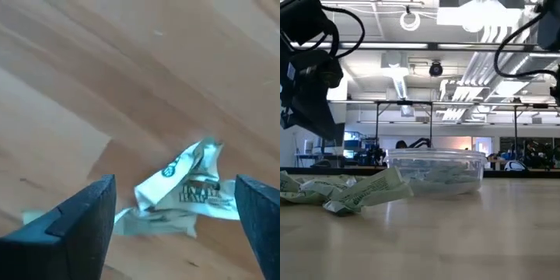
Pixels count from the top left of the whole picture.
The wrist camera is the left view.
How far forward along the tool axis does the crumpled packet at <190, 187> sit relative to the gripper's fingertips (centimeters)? 3.5 cm ahead.
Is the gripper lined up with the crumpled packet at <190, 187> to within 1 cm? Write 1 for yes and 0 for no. 0
